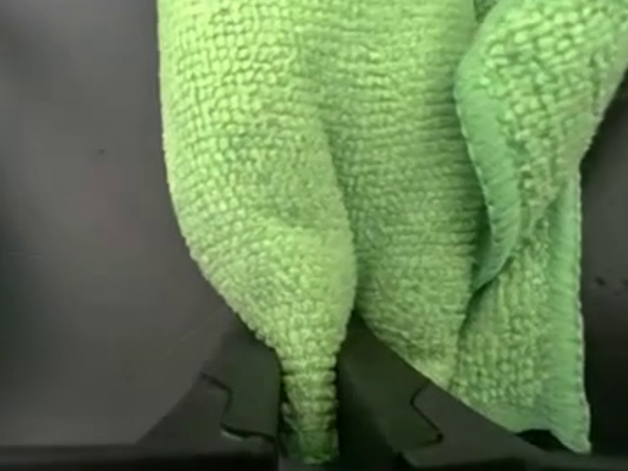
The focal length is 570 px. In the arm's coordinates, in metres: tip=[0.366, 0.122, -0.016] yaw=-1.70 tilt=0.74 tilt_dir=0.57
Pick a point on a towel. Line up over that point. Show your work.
Towel: pixel (398, 44)
Spot straight below the gripper: (306, 326)
Error right in the picture ≈ 0.023 m
Error up in the picture ≈ 0.048 m
Picture right, in the arm's axes = (cos(yaw), sin(yaw)) = (cos(-1.70), sin(-1.70)) = (-0.129, -0.992)
Picture up, in the arm's axes = (-sin(yaw), cos(yaw)) = (0.992, -0.129)
Move = error right * picture right + error up * picture up = 0.023 * (-0.129, -0.992) + 0.048 * (0.992, -0.129) = (0.045, -0.029) m
Goal = tip + move = (0.366, 0.122) + (0.045, -0.029) = (0.411, 0.093) m
Distance to move = sqrt(0.045^2 + (-0.029)^2) = 0.054 m
Lined up before the move (within 0.02 m)? 0.054 >= 0.02, so no
